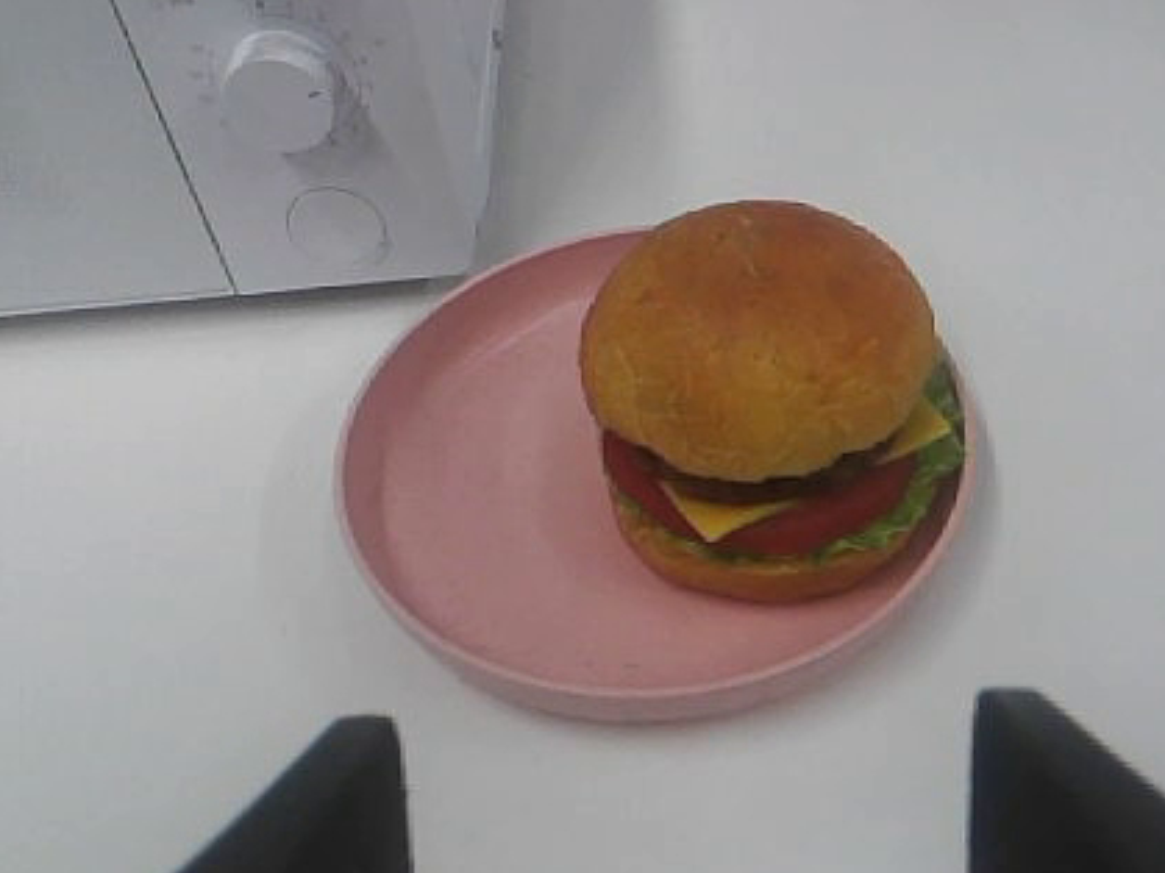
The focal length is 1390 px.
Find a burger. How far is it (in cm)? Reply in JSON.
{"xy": [771, 396], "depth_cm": 37.3}
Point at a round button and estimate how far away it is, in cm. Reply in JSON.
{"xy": [335, 223], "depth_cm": 51.3}
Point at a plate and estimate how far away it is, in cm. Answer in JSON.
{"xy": [487, 543], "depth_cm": 45.0}
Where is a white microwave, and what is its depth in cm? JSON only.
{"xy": [104, 62], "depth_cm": 46.1}
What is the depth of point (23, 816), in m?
0.41
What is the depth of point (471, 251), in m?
0.53
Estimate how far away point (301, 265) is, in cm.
52.7
